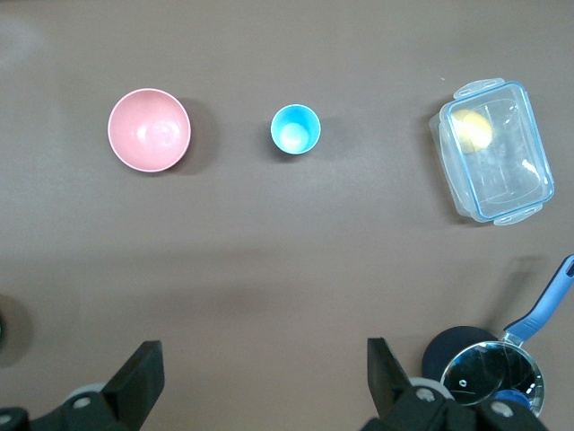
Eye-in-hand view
What's the range from the camera to the surface at (532, 147) (millimetres)? Just the number.
Answer: 559
Camera-to-surface at (448, 157) range (millimetres)? Just the number.
Answer: 568
Depth of the surface at (487, 384) from the viewer (millimetres)? Just the number.
Answer: 562
What depth does the camera see the surface at (0, 188) at (millimetres)? Just the number.
Answer: 617
Quick check: how far is the surface at (355, 72) from the surface at (271, 103) (millimetres)? Just the number.
Answer: 159
